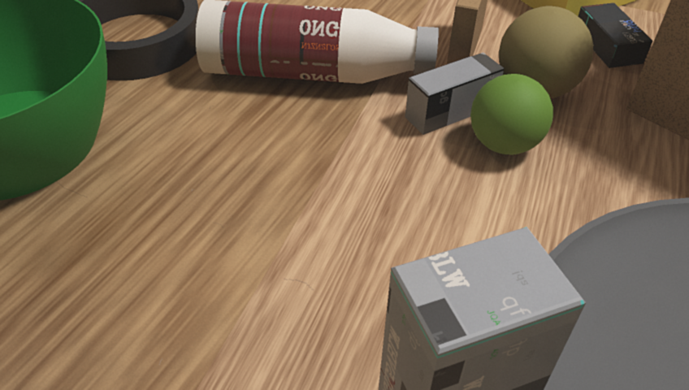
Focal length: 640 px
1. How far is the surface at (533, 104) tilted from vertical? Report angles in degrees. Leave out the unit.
51
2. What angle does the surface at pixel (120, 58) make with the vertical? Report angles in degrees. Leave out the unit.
0
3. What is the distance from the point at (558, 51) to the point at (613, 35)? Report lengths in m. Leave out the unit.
0.087
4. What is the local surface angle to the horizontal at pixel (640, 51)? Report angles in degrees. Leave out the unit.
90
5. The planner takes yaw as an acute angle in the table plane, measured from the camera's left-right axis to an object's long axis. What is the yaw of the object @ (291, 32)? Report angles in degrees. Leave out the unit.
6
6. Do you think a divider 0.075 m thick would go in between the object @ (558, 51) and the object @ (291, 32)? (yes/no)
No
